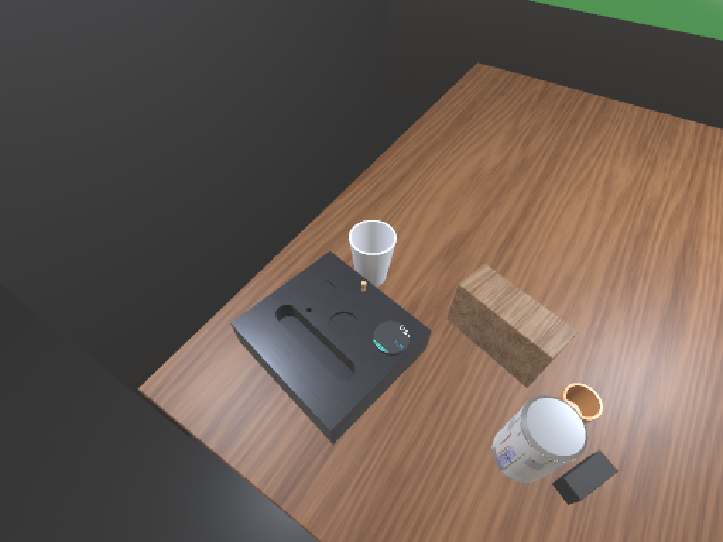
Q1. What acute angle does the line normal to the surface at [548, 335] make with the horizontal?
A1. about 90 deg

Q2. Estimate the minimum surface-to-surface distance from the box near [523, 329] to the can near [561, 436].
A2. about 0.060 m

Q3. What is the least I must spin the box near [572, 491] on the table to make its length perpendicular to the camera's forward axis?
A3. about 29 deg

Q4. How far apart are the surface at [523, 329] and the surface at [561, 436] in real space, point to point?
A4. about 0.141 m

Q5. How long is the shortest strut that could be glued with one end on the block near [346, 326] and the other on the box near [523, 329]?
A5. about 0.063 m

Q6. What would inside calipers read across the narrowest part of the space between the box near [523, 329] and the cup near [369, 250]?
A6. about 0.111 m

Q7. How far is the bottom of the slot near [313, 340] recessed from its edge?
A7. about 0.031 m

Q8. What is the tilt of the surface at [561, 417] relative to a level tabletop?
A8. about 0 deg

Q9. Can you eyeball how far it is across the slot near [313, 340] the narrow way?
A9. about 0.030 m

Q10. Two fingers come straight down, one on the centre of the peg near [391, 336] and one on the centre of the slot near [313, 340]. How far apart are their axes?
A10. about 0.106 m

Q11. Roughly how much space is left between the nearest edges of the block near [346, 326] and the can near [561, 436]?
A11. about 0.142 m

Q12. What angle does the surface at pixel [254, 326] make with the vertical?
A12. about 90 deg

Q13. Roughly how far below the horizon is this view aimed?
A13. about 52 deg

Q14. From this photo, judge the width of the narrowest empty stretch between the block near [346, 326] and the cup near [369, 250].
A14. about 0.011 m

